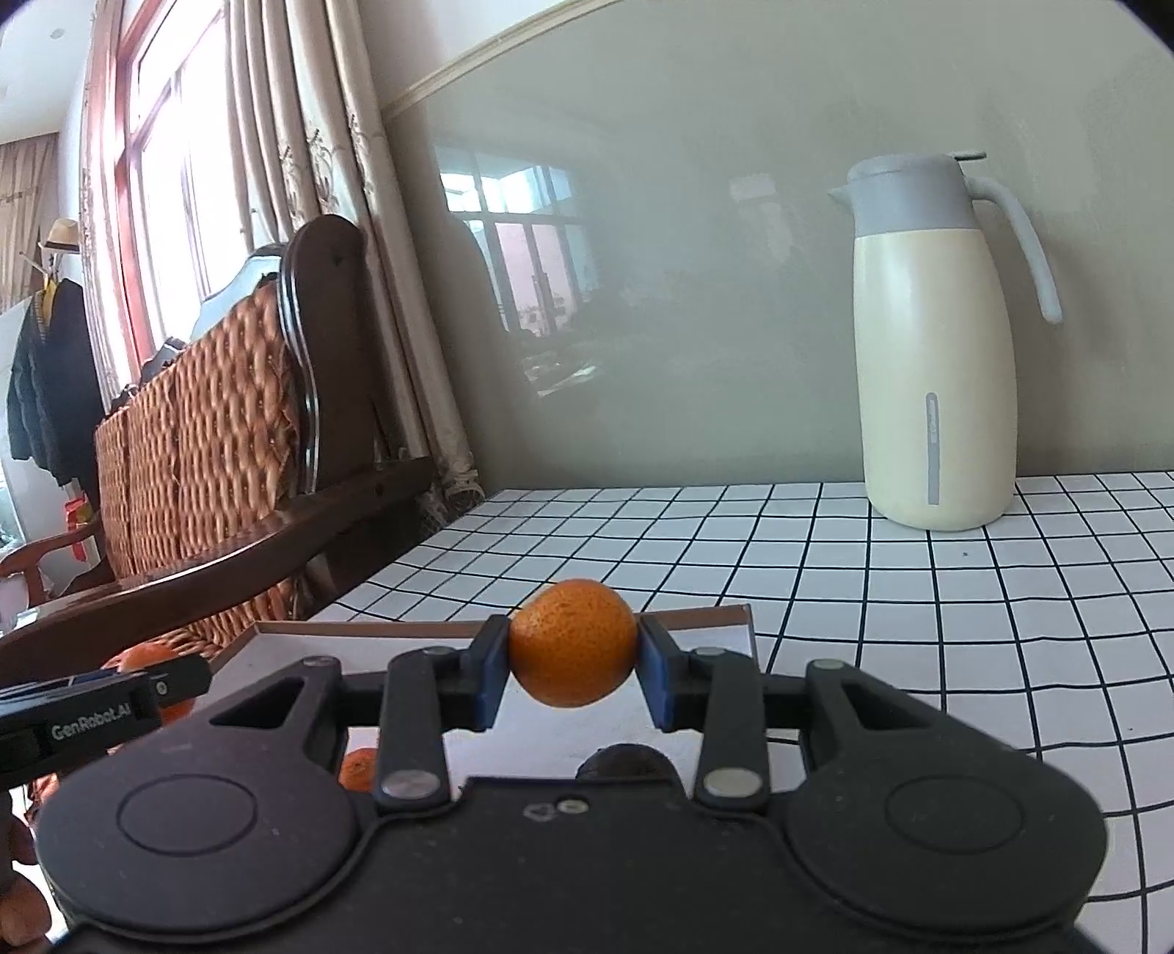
| width across the orange seen at (x=572, y=641) (metres) | 0.032 |
| measured depth of the orange seen at (x=572, y=641) (metres) | 0.122 |
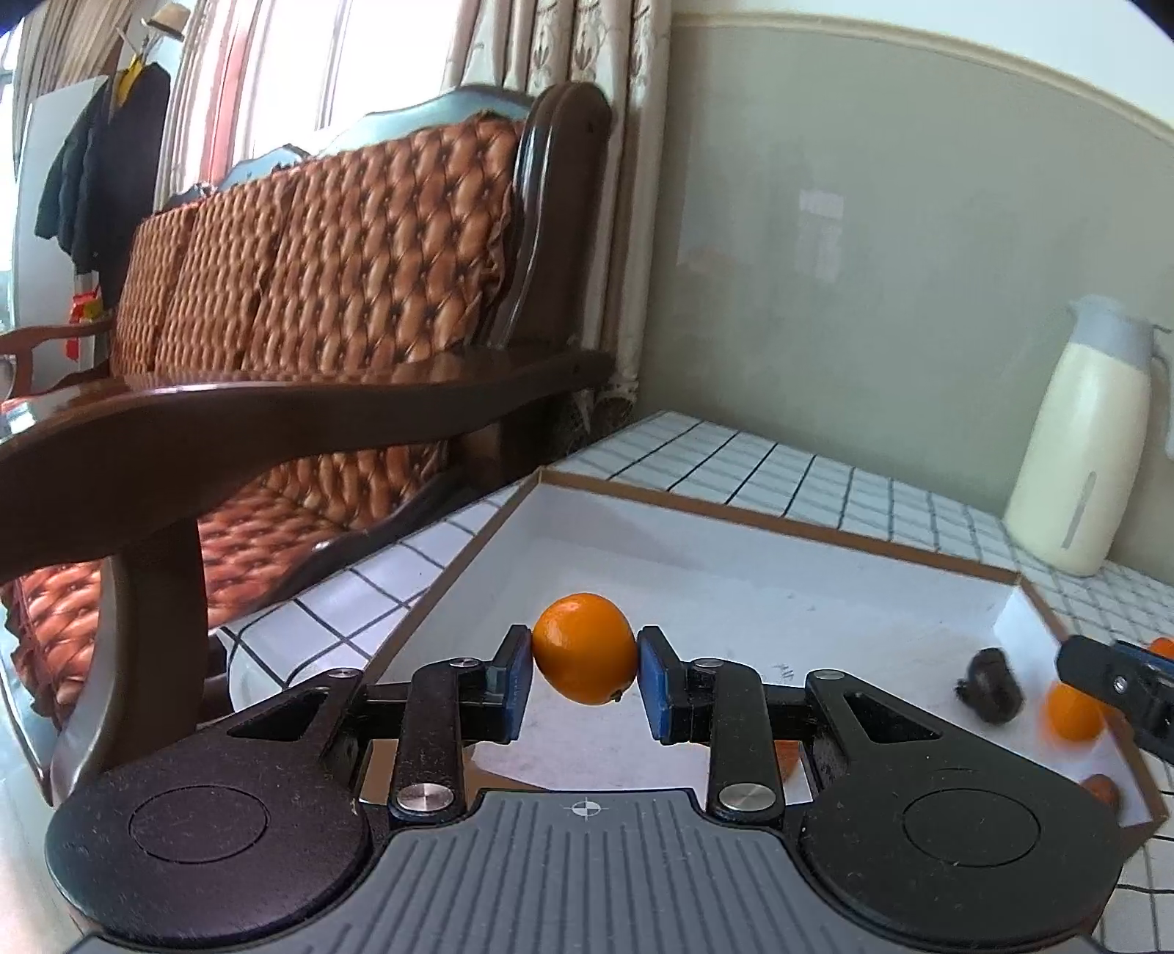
| width across the small orange fruit seen at (x=585, y=647) (metres) | 0.026 |
| measured depth of the small orange fruit seen at (x=585, y=647) (metres) | 0.135 |
